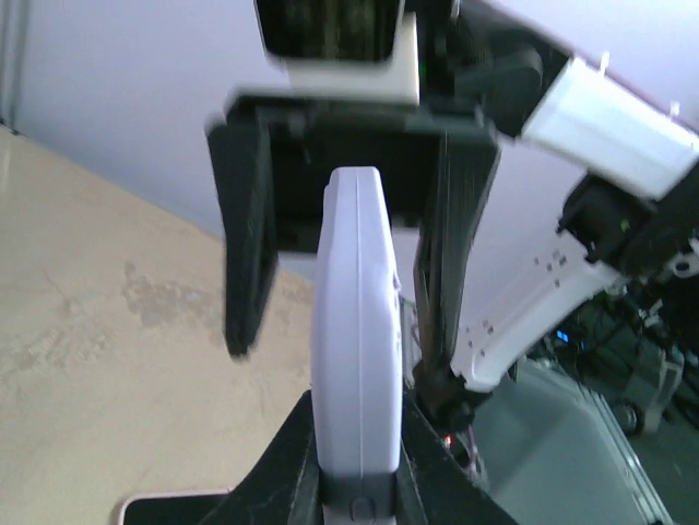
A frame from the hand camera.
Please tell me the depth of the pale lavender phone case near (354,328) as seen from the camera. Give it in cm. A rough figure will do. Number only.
5
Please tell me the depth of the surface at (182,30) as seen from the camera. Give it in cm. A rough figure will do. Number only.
63
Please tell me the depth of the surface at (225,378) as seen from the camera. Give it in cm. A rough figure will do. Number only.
51
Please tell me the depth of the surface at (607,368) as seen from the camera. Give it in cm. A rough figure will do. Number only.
253
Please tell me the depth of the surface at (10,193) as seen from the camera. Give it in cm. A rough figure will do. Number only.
56
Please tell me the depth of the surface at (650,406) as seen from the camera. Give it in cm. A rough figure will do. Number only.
166
